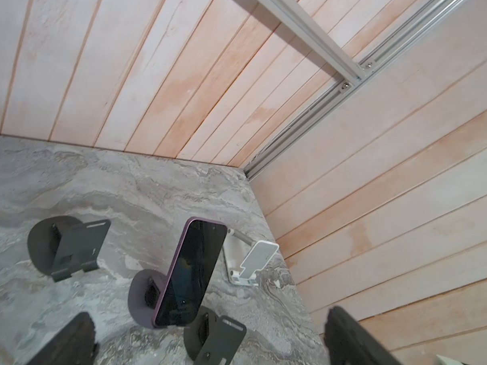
In camera coordinates, the dark stand at column 66, row 241 has a depth of 31.6 centimetres.
The longest measurement of the purple phone is around 14.5 centimetres.
The distance from the dark stand at column 66, row 241 to the grey round-based phone stand at column 146, row 286 is 16.2 centimetres.
Of the grey round-based phone stand at column 146, row 286 and the purple phone, nearest the camera position is the purple phone.
